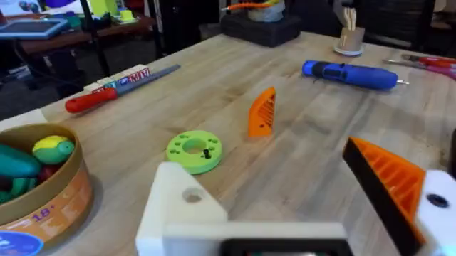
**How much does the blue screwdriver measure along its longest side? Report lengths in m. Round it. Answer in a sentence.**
A ruler laid along the blue screwdriver would read about 0.23 m.

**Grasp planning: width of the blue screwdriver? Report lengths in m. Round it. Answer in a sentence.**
The width of the blue screwdriver is 0.04 m.

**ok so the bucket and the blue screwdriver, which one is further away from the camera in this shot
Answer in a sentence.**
From the camera's viewpoint, the farther of the bucket and the blue screwdriver is the blue screwdriver.

